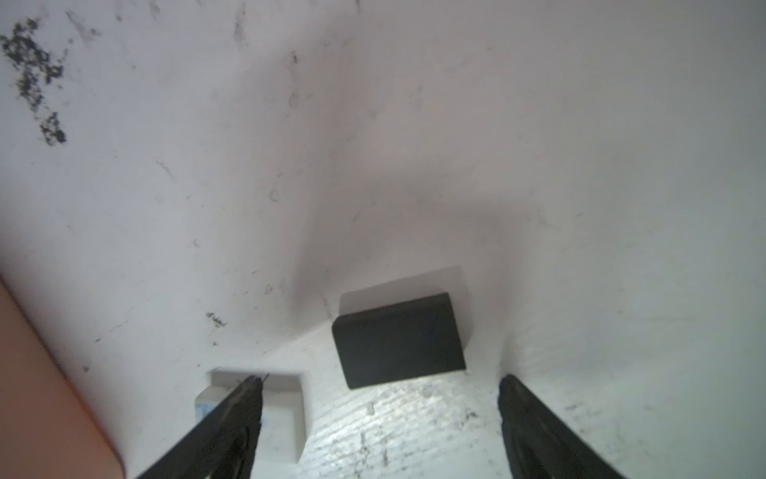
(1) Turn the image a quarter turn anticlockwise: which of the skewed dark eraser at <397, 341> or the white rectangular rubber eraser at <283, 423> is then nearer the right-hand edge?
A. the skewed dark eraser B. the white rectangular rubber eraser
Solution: B. the white rectangular rubber eraser
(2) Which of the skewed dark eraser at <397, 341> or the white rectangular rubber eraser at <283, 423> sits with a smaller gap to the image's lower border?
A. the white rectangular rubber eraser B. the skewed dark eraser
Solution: A. the white rectangular rubber eraser
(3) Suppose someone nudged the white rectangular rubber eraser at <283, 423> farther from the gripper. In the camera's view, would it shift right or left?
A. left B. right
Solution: A. left
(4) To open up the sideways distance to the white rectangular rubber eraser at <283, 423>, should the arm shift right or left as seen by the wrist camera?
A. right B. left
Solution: A. right
